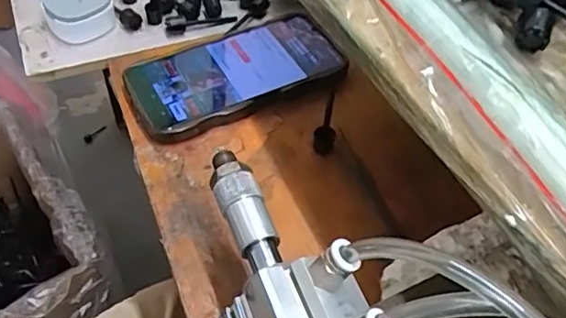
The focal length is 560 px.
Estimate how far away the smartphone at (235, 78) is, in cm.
43.5
